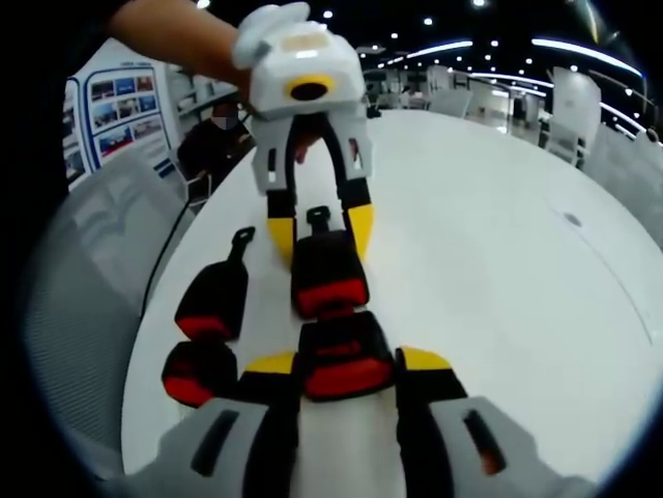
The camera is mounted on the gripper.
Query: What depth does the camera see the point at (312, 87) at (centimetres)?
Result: Roughly 10 cm
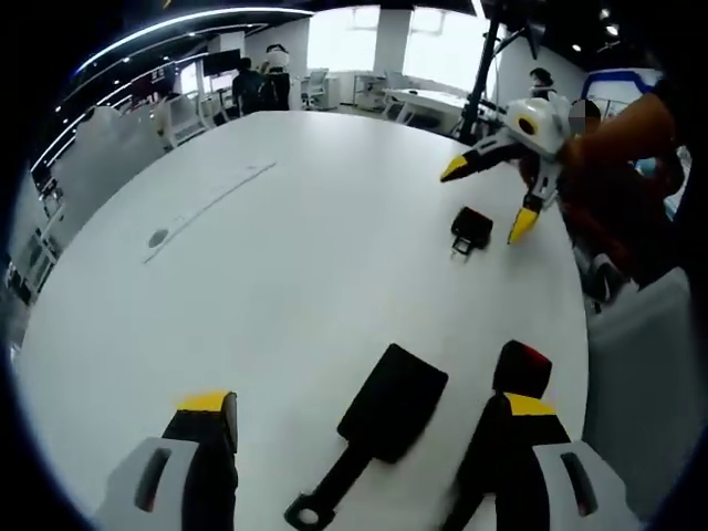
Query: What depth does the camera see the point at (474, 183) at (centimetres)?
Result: Roughly 39 cm
